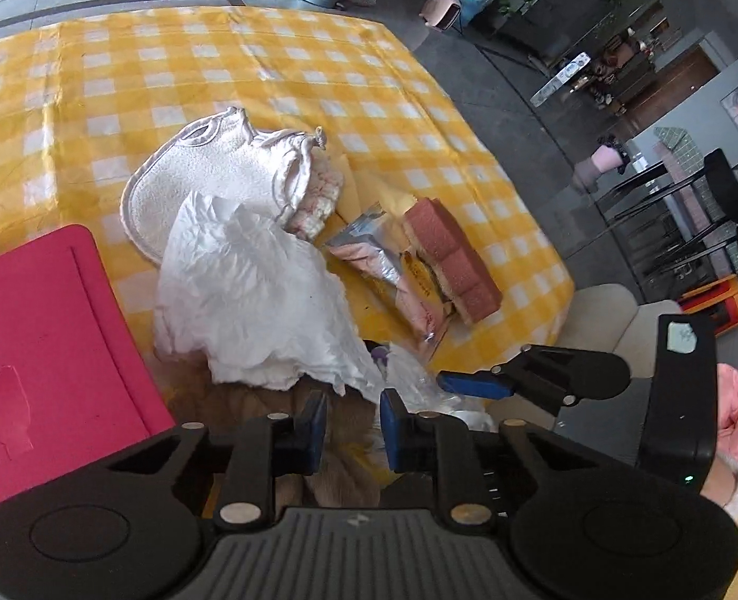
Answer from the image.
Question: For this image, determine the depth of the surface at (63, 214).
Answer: 8.2 inches

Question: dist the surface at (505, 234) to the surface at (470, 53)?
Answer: 76.2 inches

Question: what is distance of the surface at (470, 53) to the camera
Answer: 72.3 inches

